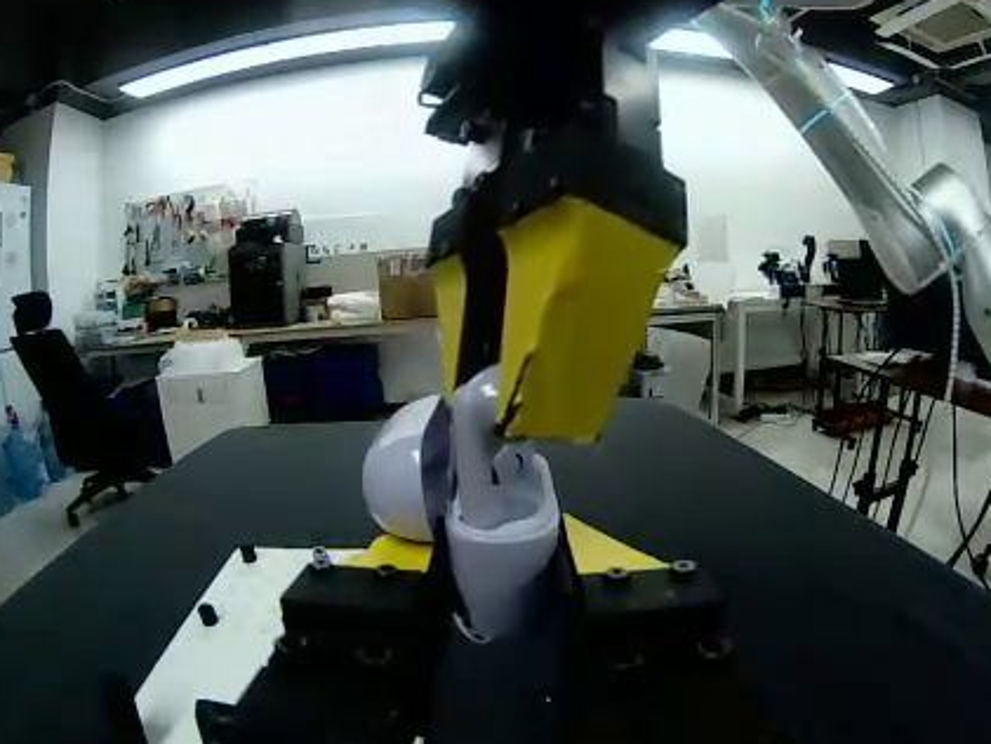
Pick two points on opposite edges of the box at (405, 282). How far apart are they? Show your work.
Real size ≈ 31.8 cm
Opposite edges: (402, 254), (409, 317)
Apparent size = √((409 - 402)² + (317 - 254)²) = 63 px
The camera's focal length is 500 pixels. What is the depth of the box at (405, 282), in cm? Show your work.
Depth = focal length · real size / apparent size = 500 · 31.8 / 63 = 252.4 cm
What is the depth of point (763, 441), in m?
2.52
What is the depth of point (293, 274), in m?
2.64
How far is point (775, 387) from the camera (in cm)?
328.7
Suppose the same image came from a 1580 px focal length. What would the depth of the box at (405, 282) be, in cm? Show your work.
Depth = focal length · real size / apparent size = 1580 · 31.8 / 63 = 797.5 cm
